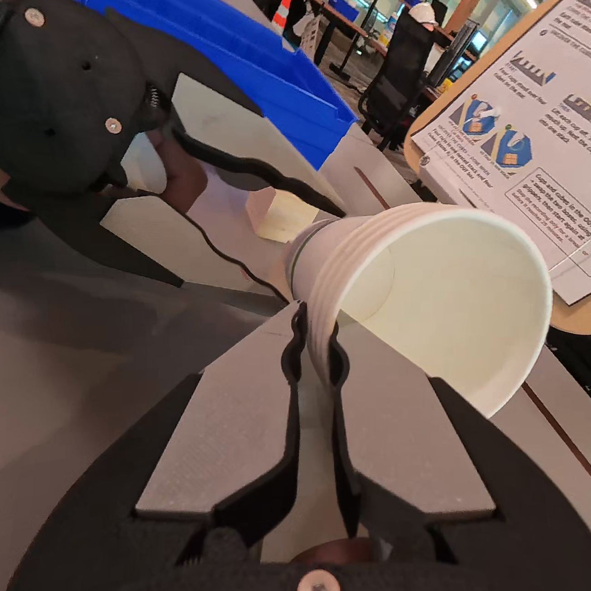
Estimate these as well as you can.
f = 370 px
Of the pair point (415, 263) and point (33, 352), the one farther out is point (33, 352).
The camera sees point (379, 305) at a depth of 177 mm.
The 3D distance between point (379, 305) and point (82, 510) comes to 143 mm.
